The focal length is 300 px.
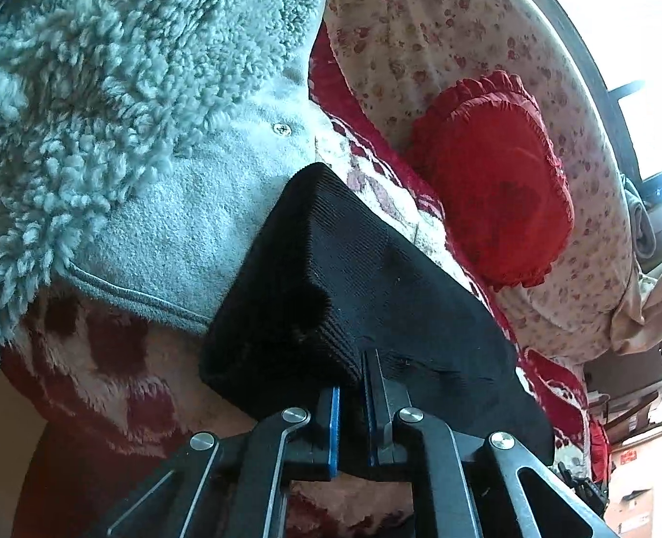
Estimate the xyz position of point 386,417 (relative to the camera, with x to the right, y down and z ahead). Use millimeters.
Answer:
(16, 43, 77)

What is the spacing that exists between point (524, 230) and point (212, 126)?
52.8cm

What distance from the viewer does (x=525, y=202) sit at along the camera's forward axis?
43.3 cm

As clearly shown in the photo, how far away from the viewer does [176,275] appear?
10.6cm

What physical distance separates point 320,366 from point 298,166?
12.2 cm

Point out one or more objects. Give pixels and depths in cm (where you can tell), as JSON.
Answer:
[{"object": "black ribbed pants", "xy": [352, 262], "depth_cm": 14.5}, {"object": "plush bed blanket", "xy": [111, 359], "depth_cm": 9.6}, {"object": "grey fleece garment", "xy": [111, 116]}, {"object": "round red frilled pillow", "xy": [492, 179], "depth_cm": 42.2}, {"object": "floral quilt", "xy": [449, 35]}]

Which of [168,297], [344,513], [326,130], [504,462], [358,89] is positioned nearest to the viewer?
[504,462]

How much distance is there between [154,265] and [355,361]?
0.086 m

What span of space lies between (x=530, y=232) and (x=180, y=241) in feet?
1.833

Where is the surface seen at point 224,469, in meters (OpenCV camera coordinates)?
(-0.028, 0.050, 0.060)

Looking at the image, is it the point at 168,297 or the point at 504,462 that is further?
the point at 168,297

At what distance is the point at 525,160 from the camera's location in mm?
399

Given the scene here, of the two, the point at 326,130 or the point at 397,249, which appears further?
the point at 326,130

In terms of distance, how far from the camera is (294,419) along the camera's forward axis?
0.076m

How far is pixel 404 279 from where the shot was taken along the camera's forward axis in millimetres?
175

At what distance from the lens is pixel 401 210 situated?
11.34 inches

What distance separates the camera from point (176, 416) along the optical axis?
0.108 metres

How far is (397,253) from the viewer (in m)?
0.178
